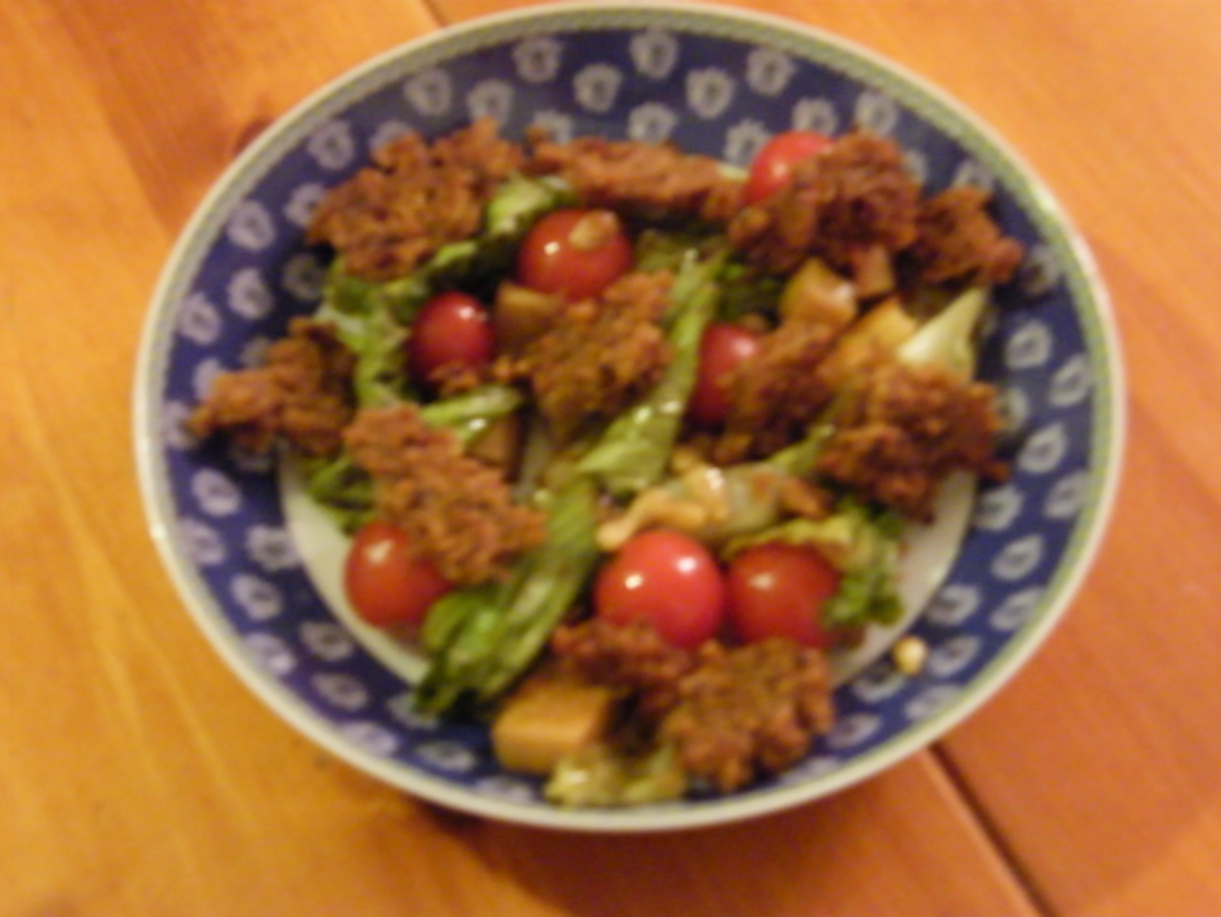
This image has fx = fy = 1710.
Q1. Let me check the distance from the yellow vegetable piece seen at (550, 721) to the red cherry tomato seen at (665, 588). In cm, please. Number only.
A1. 3.8

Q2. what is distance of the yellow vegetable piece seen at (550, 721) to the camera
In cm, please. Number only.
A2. 36.0

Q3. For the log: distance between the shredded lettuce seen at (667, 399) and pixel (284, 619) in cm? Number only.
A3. 10.1

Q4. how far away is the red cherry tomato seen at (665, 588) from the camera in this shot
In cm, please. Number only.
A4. 36.9

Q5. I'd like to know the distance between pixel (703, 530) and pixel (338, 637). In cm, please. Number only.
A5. 8.6

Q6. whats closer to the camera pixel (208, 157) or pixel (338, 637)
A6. pixel (338, 637)

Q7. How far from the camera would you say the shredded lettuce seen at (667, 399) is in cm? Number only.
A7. 40.1

